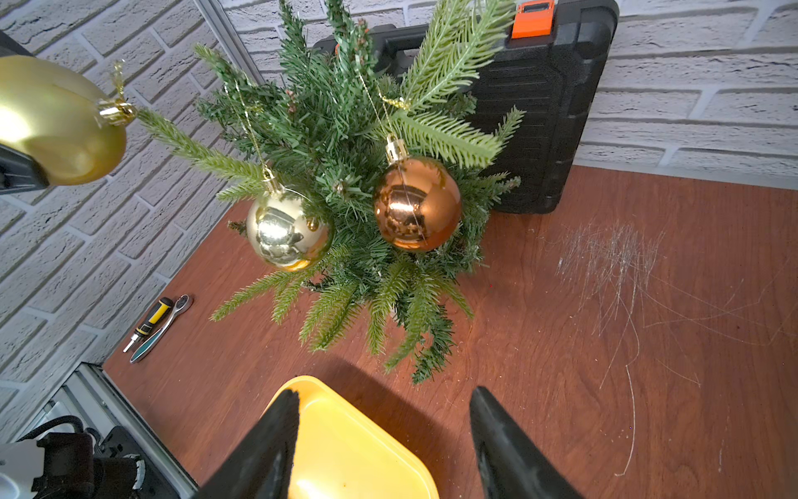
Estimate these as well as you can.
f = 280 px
How far forward of the tool tip is the gold ball near (417,194), along the tool axis?

Something like 7.1 cm.

Check whether the gold ornament near (289,238) lies right of the TCP.

Nope

Quick check: fingertips to the gold ornament near (289,238), along the approach axis, how far?

Something like 9.8 cm.

In the gripper's frame of reference, is the gold ball near (417,194) up or down from the jaws' axis, and how much?

Around 4.7 cm up, I think.

